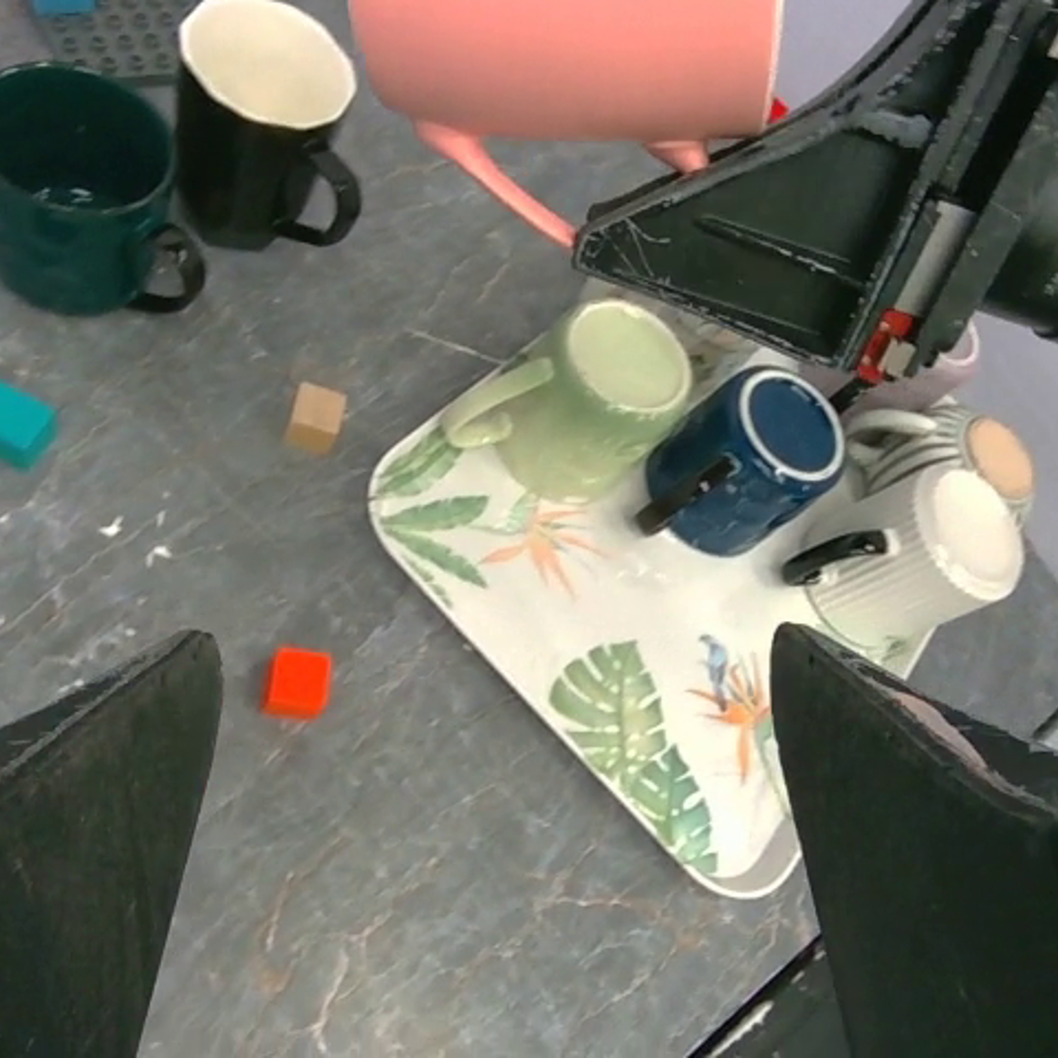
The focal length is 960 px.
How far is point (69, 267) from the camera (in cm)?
44.5
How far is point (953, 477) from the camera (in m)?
0.548
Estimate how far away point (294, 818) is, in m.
0.427
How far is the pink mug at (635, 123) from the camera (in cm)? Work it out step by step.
Physical size ≈ 9.2 cm
Edges: (415, 123), (765, 123)
Size in the image = 765 − 415 = 350 px
Distance from the camera = focal length × physical size / size in the image = 960 × 9.2 / 350 = 25.2 cm
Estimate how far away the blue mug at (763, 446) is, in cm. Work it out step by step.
Physical size ≈ 12.0 cm
Edges: (660, 530), (826, 397)
Size in the image = √((826 − 660)² + (530 − 397)²) = 213 px
Distance from the camera = focal length × physical size / size in the image = 960 × 12.0 / 213 = 54.1 cm
